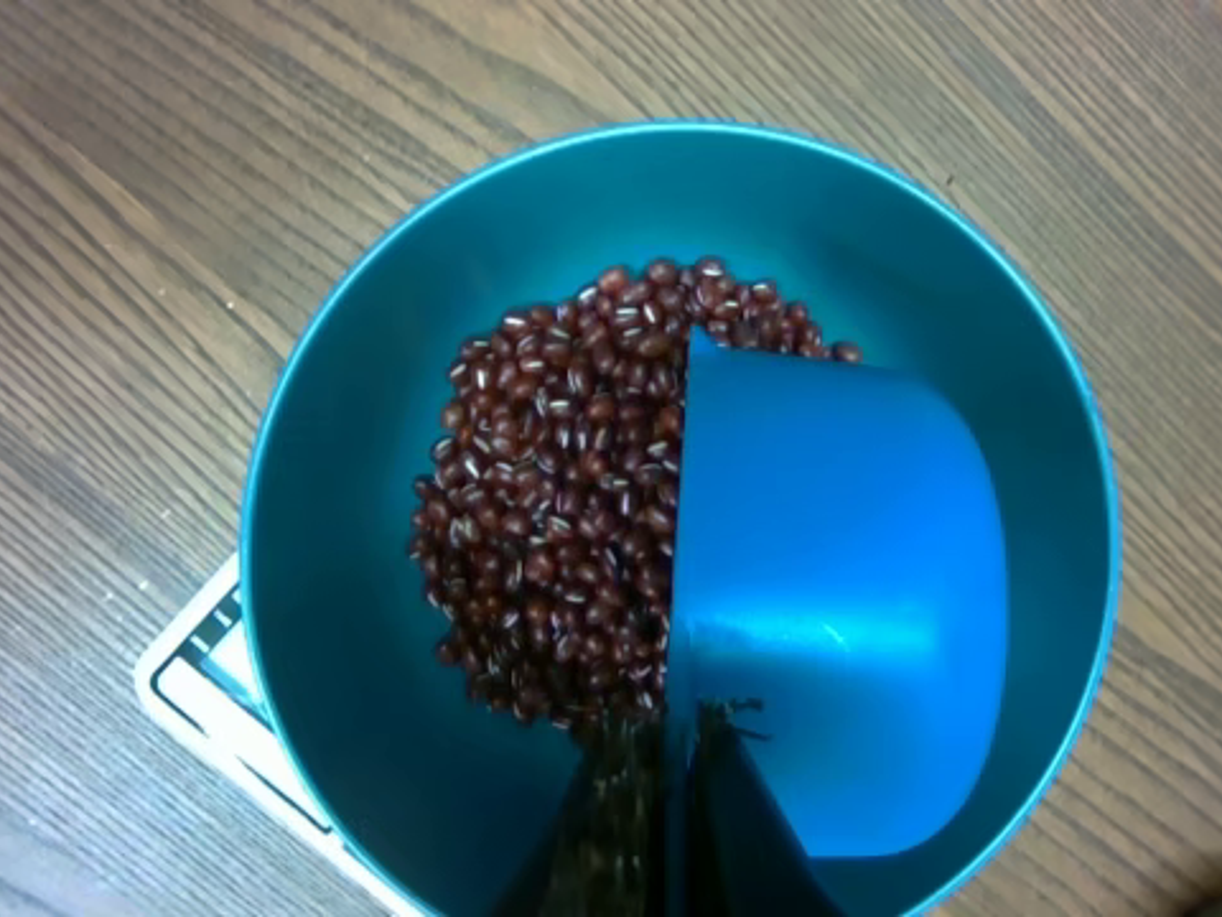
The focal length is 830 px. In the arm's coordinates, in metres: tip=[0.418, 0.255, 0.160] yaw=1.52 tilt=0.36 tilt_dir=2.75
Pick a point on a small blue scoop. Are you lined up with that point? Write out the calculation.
Small blue scoop: pixel (838, 564)
Going straight down, the gripper lands at: (635, 565)
Offset right in the image ≈ 0.019 m
Offset up in the image ≈ 0.021 m
Image right, in the arm's axes = (cos(yaw), sin(yaw)) = (cos(1.52), sin(1.52)) = (0.051, 0.999)
Image up, in the arm's axes = (-sin(yaw), cos(yaw)) = (-0.999, 0.051)
Move = offset right × image right + offset up × image up = 0.019 × (0.051, 0.999) + 0.021 × (-0.999, 0.051) = (-0.020, 0.020) m
Goal = tip + move = (0.418, 0.255) + (-0.020, 0.020) = (0.398, 0.275) m
Length of the move = √((-0.020)² + 0.020²) = 0.028 m
Lined up (within 0.02 m)? 0.028 ≥ 0.02, so no
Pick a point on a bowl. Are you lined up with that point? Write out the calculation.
Bowl: pixel (436, 780)
Going straight down, the gripper lands at: (635, 565)
Offset right in the image ≈ -0.045 m
Offset up in the image ≈ -0.045 m
Image right, in the arm's axes = (cos(yaw), sin(yaw)) = (cos(1.52), sin(1.52)) = (0.051, 0.999)
Image up, in the arm's axes = (-sin(yaw), cos(yaw)) = (-0.999, 0.051)
Move = offset right × image right + offset up × image up = -0.045 × (0.051, 0.999) + (-0.045) × (-0.999, 0.051) = (0.043, -0.047) m
Goal = tip + move = (0.418, 0.255) + (0.043, -0.047) = (0.461, 0.208) m
Length of the move = √(0.043² + (-0.047)²) = 0.064 m
Lined up (within 0.02 m)? 0.064 ≥ 0.02, so no
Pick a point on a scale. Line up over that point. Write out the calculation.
Scale: pixel (194, 671)
Going straight down, the gripper lands at: (635, 565)
Offset right in the image ≈ -0.122 m
Offset up in the image ≈ -0.039 m
Image right, in the arm's axes = (cos(yaw), sin(yaw)) = (cos(1.52), sin(1.52)) = (0.051, 0.999)
Image up, in the arm's axes = (-sin(yaw), cos(yaw)) = (-0.999, 0.051)
Move = offset right × image right + offset up × image up = -0.122 × (0.051, 0.999) + (-0.039) × (-0.999, 0.051) = (0.033, -0.124) m
Goal = tip + move = (0.418, 0.255) + (0.033, -0.124) = (0.451, 0.131) m
Length of the move = √(0.033² + (-0.124)²) = 0.128 m
Already lined up (within 0.02 m)? 0.128 ≥ 0.02, so no
